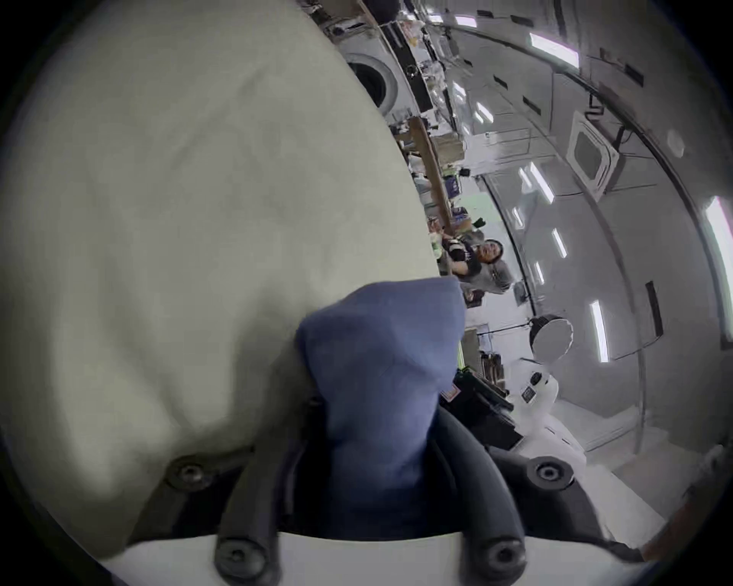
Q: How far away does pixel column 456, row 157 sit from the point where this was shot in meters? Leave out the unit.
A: 1.24
